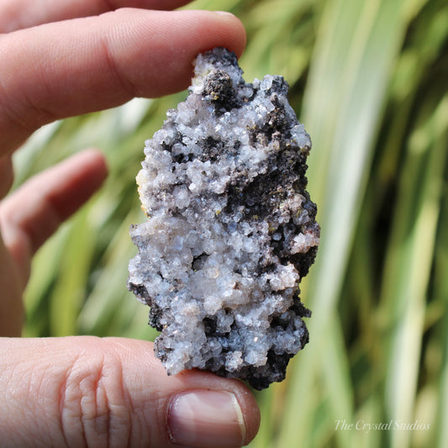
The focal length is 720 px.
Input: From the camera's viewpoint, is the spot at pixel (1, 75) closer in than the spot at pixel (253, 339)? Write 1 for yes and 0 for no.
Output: 0
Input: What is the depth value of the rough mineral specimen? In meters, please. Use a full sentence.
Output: The depth of the rough mineral specimen is 0.135 m.
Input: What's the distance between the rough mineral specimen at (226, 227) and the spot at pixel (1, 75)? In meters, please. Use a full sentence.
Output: In the real scene, the rough mineral specimen at (226, 227) and the spot at pixel (1, 75) are separated by 0.068 m, point to point.
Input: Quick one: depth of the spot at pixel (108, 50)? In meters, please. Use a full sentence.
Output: The spot at pixel (108, 50) is at a depth of 0.170 m.
